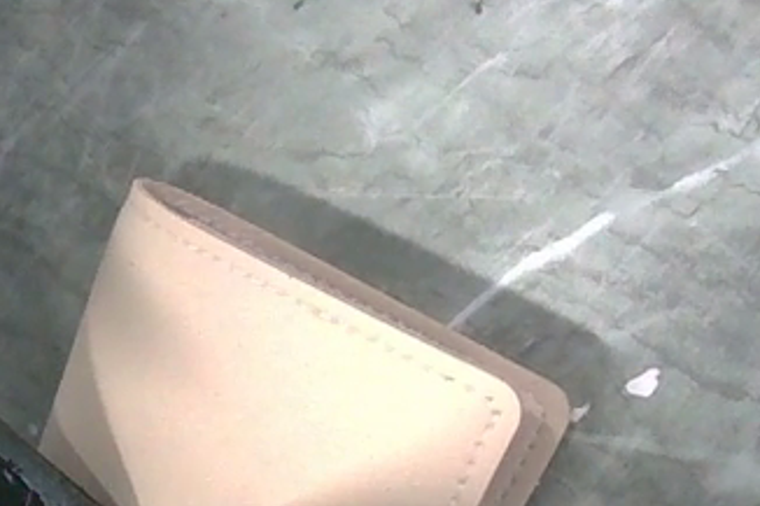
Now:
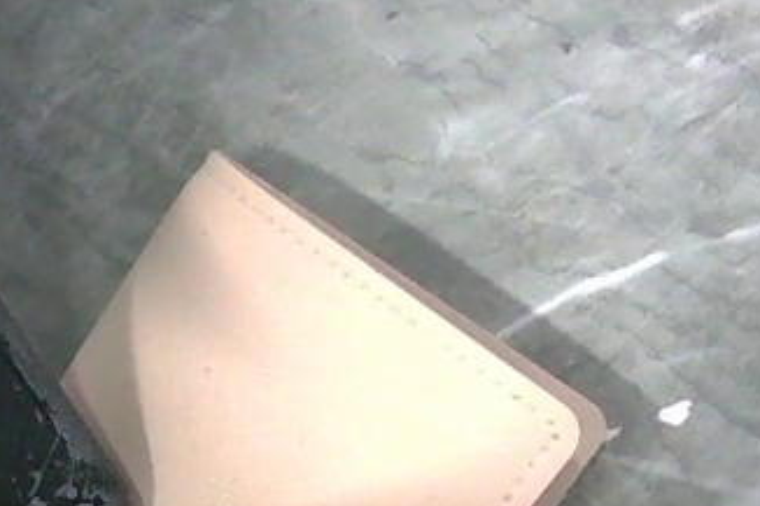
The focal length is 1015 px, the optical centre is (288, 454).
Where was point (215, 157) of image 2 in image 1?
[135, 187]
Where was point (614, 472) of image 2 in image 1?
[587, 452]
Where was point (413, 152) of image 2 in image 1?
[341, 146]
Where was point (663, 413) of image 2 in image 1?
[631, 385]
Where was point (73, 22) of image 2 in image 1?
[8, 66]
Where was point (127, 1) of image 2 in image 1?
[51, 36]
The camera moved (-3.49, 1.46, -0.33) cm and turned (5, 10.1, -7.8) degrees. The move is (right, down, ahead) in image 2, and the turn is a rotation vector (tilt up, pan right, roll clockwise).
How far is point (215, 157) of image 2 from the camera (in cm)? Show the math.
Same point in image 1: (135, 187)
Lens distortion: small
Without the rotation = (135, 187) rotated by (-5, -10.1, 7.8) degrees = (-16, 240)
Parallax in x = -16 - 215 = -231 px
Pixels from centre = -16 - 288 = -304 px
Depth = (focal length * move right - pixels from centre * move ahead) / parallax = (1015 * (-3.49) - (-304) * (-0.33)) / (-231) = (-3542.35 - 100.32) / (-231) = -3642.67 / (-231) = 15.8 cm
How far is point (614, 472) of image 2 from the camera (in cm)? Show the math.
Same point in image 1: (587, 452)
Lens distortion: small
Without the rotation = (587, 452) rotated by (-5, -10.1, 7.8) degrees = (393, 567)
Parallax in x = 393 - 614 = -221 px
Pixels from centre = 393 - 288 = 105 px
Depth = (focal length * move right - pixels from centre * move ahead) / parallax = (1015 * (-3.49) - 105 * (-0.33)) / (-221) = (-3542.35 - (-34.65)) / (-221) = -3507.7 / (-221) = 15.9 cm
